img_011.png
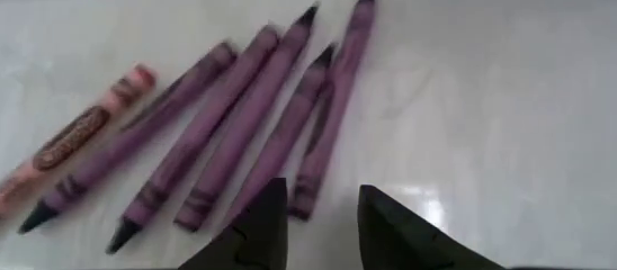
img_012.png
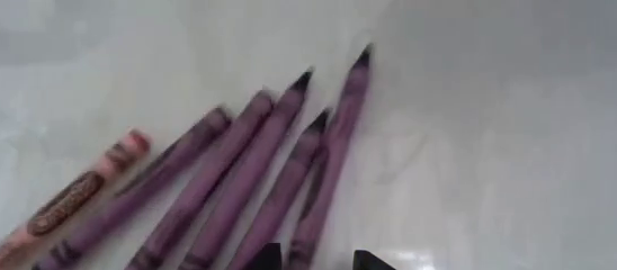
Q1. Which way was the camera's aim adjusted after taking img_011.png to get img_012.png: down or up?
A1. up

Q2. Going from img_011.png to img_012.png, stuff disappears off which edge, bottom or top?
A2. bottom

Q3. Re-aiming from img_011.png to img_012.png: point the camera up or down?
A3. up

